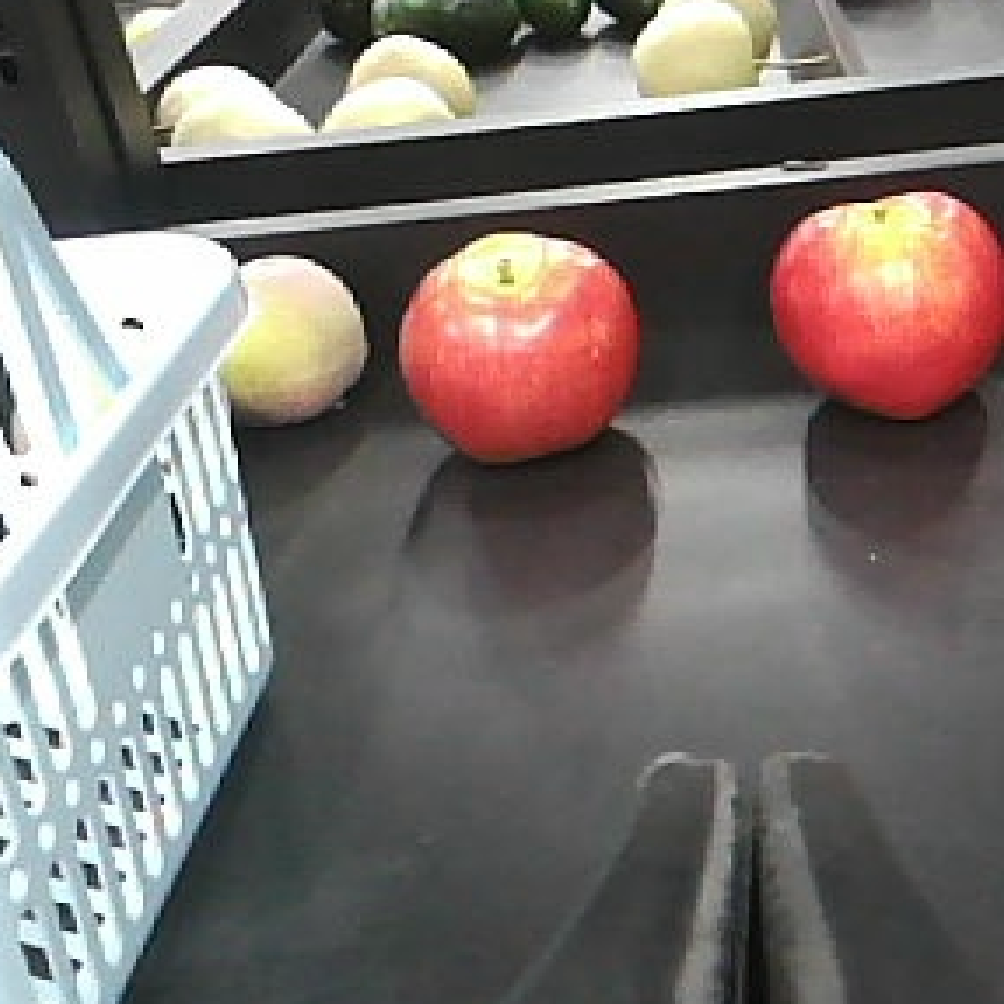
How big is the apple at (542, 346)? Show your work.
True size ~ 9.6 cm
Opposite edges: (400, 346), (638, 346)
Size in pixels = 638 - 400 = 238 px
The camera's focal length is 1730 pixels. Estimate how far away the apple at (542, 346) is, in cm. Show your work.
Depth = focal length * true size / size in pixels = 1730 * 9.6 / 238 = 69.8 cm
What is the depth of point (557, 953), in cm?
8.9
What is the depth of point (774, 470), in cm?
70.3
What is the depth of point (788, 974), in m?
0.091
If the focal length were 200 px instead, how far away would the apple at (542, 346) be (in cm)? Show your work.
Depth = focal length * true size / size in pixels = 200 * 9.6 / 238 = 8.1 cm
